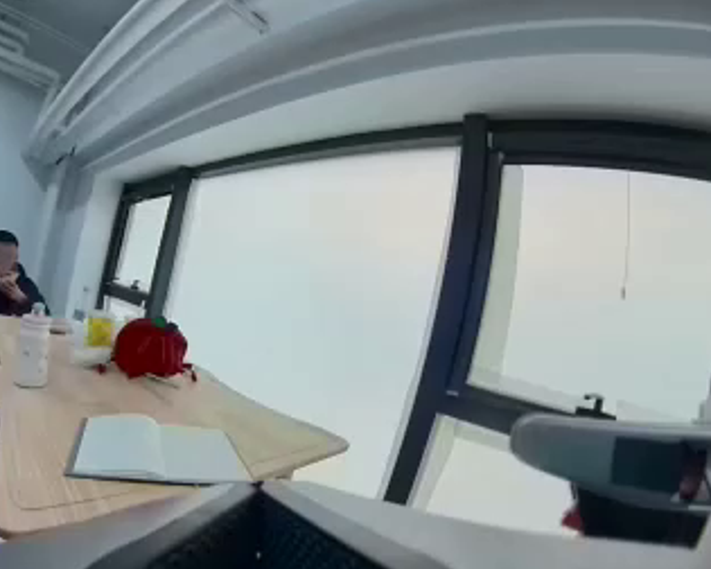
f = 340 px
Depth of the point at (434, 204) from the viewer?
48.0 in
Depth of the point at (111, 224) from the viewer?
89.7 in
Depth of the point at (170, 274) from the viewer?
73.0 in
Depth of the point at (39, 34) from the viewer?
73.7 in
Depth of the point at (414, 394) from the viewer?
41.6 in
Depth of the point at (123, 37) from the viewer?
39.6 in
